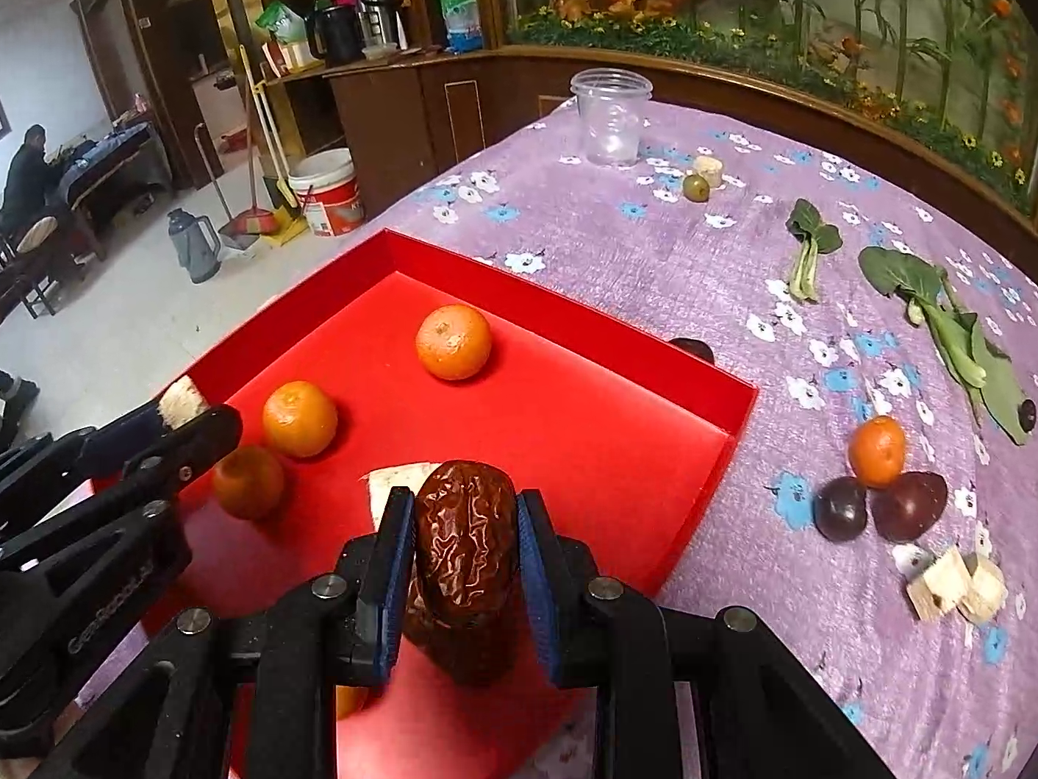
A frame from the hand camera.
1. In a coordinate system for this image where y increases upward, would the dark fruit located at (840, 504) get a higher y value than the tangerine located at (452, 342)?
no
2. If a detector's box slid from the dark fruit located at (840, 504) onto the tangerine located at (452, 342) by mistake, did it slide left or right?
left
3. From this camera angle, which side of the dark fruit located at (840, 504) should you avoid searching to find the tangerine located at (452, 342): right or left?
right
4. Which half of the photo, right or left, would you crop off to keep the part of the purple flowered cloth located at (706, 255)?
left
